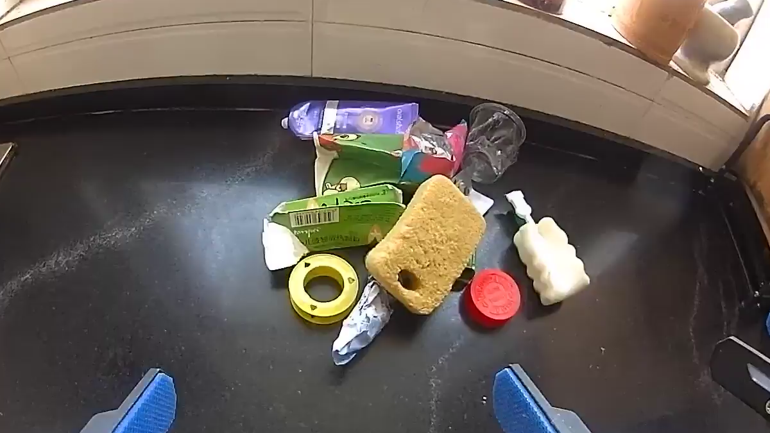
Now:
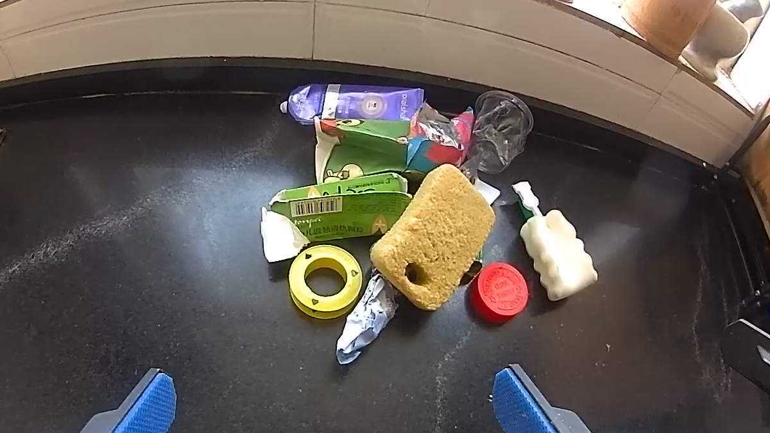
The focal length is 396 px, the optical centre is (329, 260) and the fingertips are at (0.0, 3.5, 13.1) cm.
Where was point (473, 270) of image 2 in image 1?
[466, 276]
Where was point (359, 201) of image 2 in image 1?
[355, 212]
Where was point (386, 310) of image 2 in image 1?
[381, 315]
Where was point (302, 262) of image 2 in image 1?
[301, 270]
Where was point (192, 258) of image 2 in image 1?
[196, 267]
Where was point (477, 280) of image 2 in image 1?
[470, 286]
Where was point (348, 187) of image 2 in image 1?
[346, 199]
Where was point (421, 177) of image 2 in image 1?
[414, 188]
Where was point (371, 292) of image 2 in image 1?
[366, 297]
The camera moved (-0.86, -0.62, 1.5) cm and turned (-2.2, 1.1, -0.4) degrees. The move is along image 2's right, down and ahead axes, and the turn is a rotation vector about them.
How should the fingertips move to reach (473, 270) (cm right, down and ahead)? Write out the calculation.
Same point in image 1: (466, 276)
Lens distortion: small
Without the rotation = (466, 276) rotated by (2.2, -1.1, 0.4) degrees = (457, 262)
Shift in x = 457 - 473 = -16 px
Pixels from centre = 457 - 329 = 128 px
Depth = (focal length * move right - pixels from centre * move ahead) / shift = (396 * (-0.86) - 128 * 1.5) / (-16) = (-340.56 - 192) / (-16) = -532.56 / (-16) = 33.3 cm
Right of the camera: about 12.8 cm
Down from the camera: about 0.9 cm
From the fingertips = (right, down, depth) - fingertips = (12.8, 0.9, 33.3) - (0.0, 3.5, 13.1) = (12.8, -2.6, 20.2) cm
Is that point where the fingertips would close? no
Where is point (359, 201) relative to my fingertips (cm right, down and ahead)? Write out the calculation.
Same point in image 1: (355, 212)
Lens distortion: too large to triangulate
Depth by eye: about 30.8 cm
Right of the camera = (x - centre x) * depth / focal length = (359 - 329) * 30.8 / 396 = 2.3 cm
Down from the camera = (y - centre y) * depth / focal length = (201 - 260) * 30.8 / 396 = -4.6 cm
From the fingertips = (right, down, depth) - fingertips = (2.3, -4.6, 30.8) - (0.0, 3.5, 13.1) = (2.3, -8.1, 17.7) cm
Is that point where the fingertips would close? no
